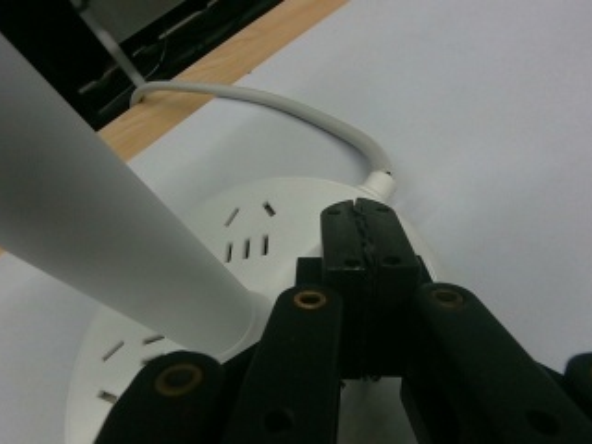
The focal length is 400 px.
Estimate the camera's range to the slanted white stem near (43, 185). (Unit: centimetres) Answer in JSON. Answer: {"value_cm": 5.8}
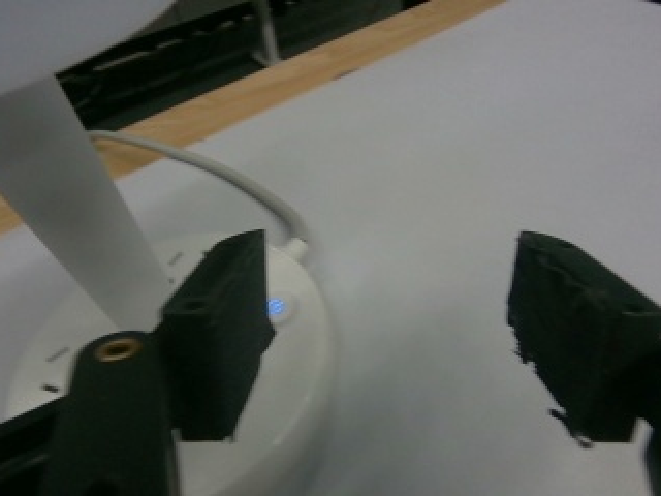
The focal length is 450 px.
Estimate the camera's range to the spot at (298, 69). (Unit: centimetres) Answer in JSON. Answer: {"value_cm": 41.5}
